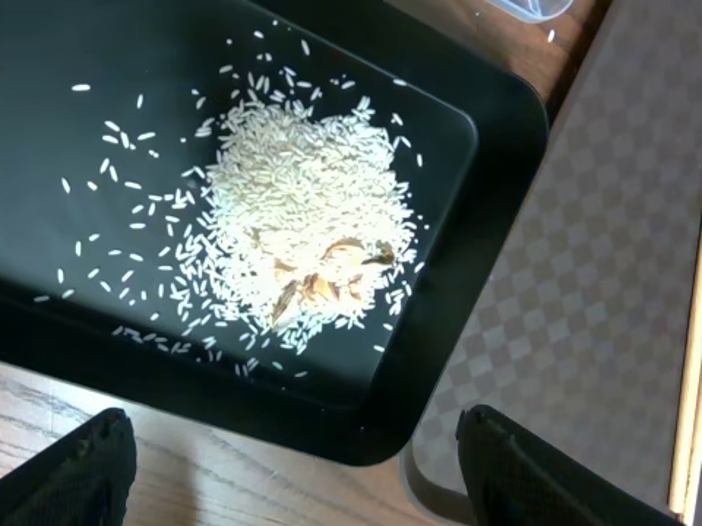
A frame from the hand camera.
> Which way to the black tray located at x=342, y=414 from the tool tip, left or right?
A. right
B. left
A
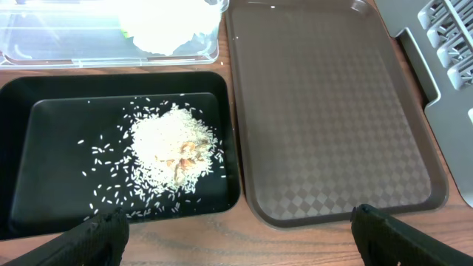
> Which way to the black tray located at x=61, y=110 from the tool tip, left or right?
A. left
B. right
A
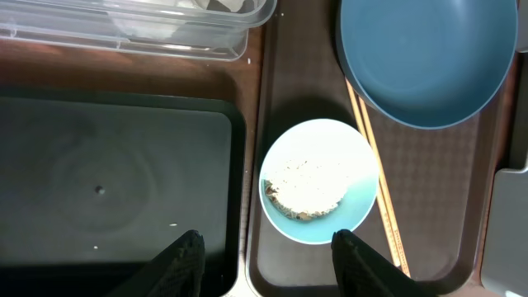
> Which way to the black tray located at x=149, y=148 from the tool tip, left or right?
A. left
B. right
A
